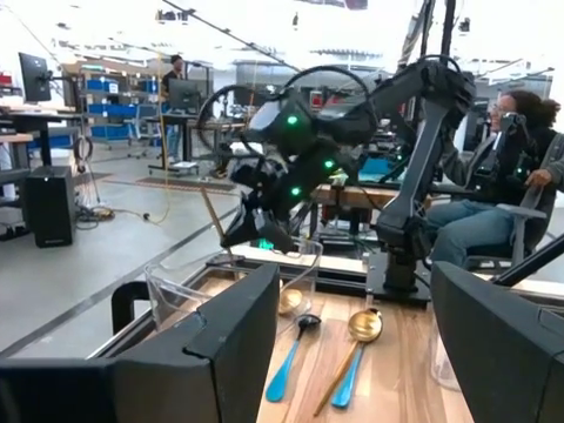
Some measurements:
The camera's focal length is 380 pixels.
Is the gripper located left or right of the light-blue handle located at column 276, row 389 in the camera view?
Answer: Right.
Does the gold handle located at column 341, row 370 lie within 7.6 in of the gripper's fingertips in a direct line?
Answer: No.
